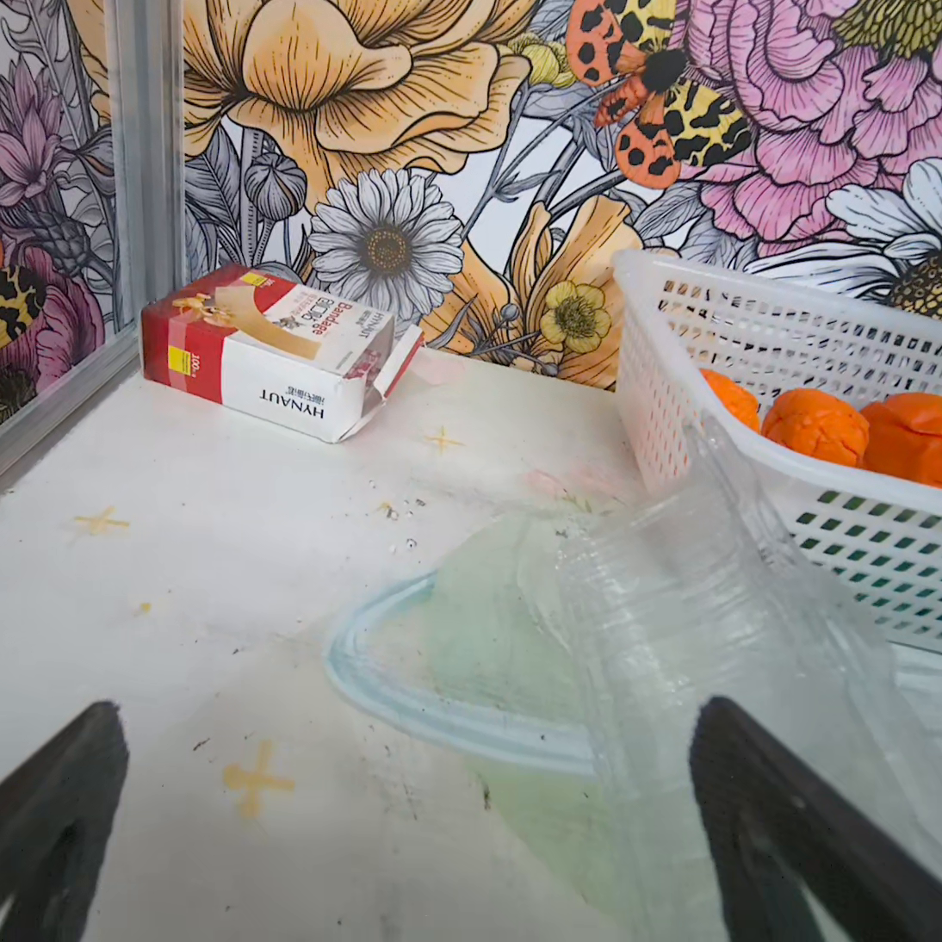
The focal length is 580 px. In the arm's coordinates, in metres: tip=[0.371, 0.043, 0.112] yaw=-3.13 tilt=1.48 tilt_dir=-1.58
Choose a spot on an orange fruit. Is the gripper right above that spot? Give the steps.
Orange fruit: at (815, 423)
Where the gripper would land: below the image
Offset right in the image ≈ 0.263 m
Offset up in the image ≈ 0.242 m
Image right, in the arm's axes = (cos(yaw), sin(yaw)) = (cos(-3.13), sin(-3.13)) = (-1.000, -0.012)
Image up, in the arm's axes = (-sin(yaw), cos(yaw)) = (0.012, -1.000)
Move = offset right · image right + offset up · image up = 0.263 · (-1.000, -0.012) + 0.242 · (0.012, -1.000) = (-0.260, -0.245) m
Goal = tip + move = (0.371, 0.043) + (-0.260, -0.245) = (0.111, -0.202) m
Distance to move = √((-0.260)² + (-0.245)²) = 0.357 m
Lined up (within 0.02 m)? 0.357 ≥ 0.02, so no
